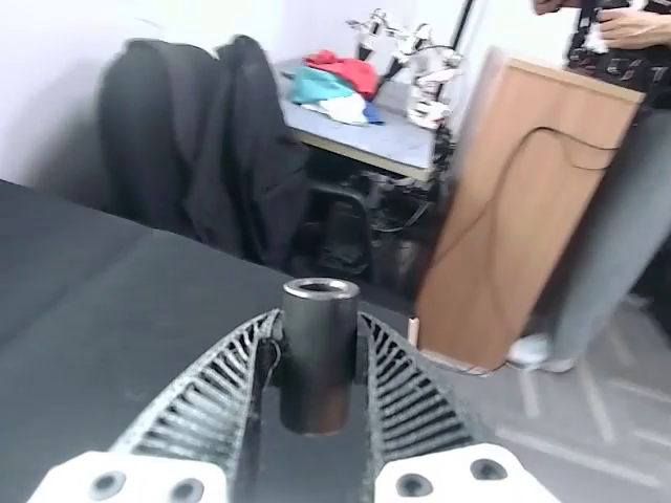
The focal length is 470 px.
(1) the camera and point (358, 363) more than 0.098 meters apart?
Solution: Yes
